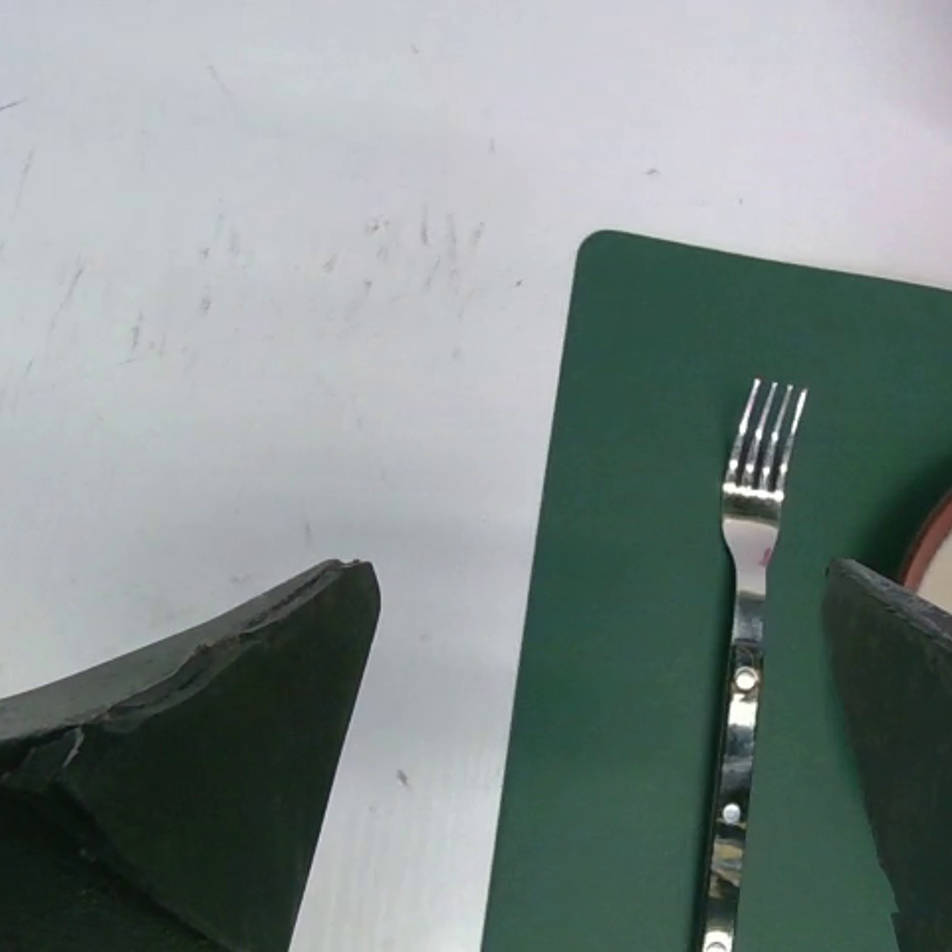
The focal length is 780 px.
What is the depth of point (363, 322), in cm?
29.3
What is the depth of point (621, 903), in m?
0.267
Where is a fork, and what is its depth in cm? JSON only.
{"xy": [760, 467], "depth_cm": 30.5}
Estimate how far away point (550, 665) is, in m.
0.280
